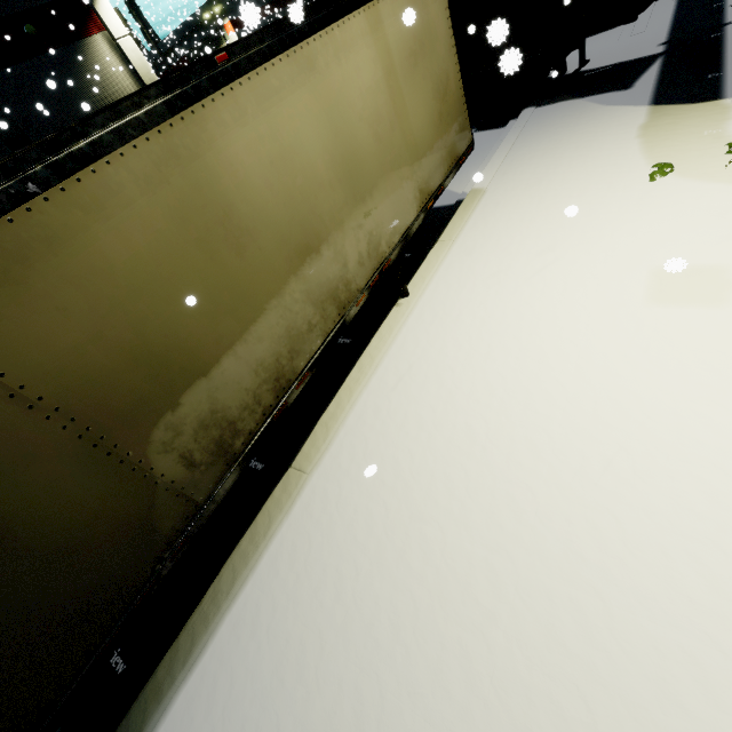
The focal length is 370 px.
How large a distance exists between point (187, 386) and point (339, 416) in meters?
2.18

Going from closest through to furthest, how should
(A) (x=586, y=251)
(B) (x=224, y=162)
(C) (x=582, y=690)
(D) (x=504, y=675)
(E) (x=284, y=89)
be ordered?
1. (C) (x=582, y=690)
2. (D) (x=504, y=675)
3. (B) (x=224, y=162)
4. (E) (x=284, y=89)
5. (A) (x=586, y=251)

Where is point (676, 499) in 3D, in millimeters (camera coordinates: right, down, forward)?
(2469, 1059, 2910)

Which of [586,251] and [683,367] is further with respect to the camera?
[586,251]

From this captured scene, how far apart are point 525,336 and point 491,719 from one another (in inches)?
146

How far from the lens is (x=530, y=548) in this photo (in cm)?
308

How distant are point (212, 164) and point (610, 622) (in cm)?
467

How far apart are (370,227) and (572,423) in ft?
11.1

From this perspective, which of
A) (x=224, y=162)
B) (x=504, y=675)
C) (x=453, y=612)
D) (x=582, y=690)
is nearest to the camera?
(x=582, y=690)

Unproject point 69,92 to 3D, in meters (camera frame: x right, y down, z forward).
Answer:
(-14.77, -13.64, 18.22)

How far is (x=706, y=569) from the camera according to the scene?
257 cm

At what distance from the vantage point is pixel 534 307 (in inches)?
193

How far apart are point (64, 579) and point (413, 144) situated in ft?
20.6

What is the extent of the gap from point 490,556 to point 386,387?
7.91ft

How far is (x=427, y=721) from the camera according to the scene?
2.62 metres

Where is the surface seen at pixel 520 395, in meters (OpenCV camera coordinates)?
(1.74, 0.33, 4.10)

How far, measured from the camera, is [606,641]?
253 cm

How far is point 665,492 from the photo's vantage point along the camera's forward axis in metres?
2.97

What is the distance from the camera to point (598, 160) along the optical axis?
6.79 m

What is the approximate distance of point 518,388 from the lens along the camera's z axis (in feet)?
13.7

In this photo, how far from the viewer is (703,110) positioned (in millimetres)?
6539

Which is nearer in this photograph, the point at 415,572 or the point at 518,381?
the point at 415,572

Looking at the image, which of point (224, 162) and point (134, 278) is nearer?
point (134, 278)
